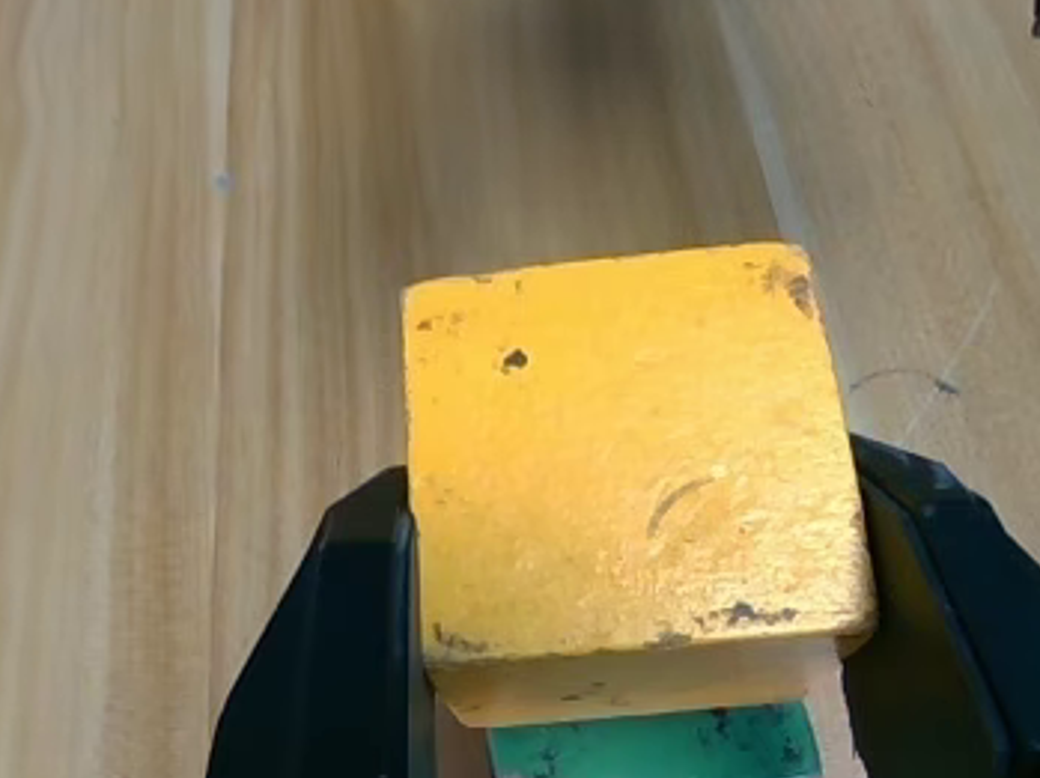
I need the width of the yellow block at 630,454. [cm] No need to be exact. 4 cm
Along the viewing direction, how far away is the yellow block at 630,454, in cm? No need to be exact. 11 cm
